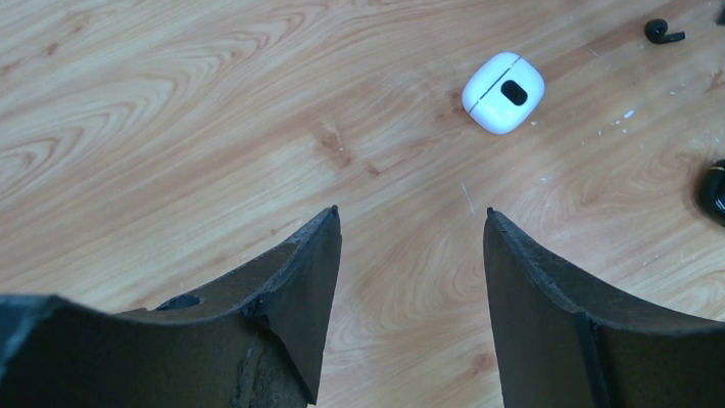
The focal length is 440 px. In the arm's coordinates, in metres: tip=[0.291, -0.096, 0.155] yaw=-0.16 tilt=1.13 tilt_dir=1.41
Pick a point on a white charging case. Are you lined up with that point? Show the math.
White charging case: at (502, 93)
Where the gripper would land, going straight down: (411, 246)
Offset right in the picture ≈ 0.058 m
Offset up in the picture ≈ 0.098 m
Picture right, in the arm's axes = (cos(yaw), sin(yaw)) = (cos(-0.16), sin(-0.16)) = (0.987, -0.159)
Picture up, in the arm's axes = (-sin(yaw), cos(yaw)) = (0.159, 0.987)
Move = offset right * picture right + offset up * picture up = 0.058 * (0.987, -0.159) + 0.098 * (0.159, 0.987) = (0.073, 0.088) m
Target = tip + move = (0.291, -0.096) + (0.073, 0.088) = (0.364, -0.008) m
Length of the move = sqrt(0.073^2 + 0.088^2) = 0.114 m
Lined up (within 0.02 m)? 0.114 >= 0.02, so no
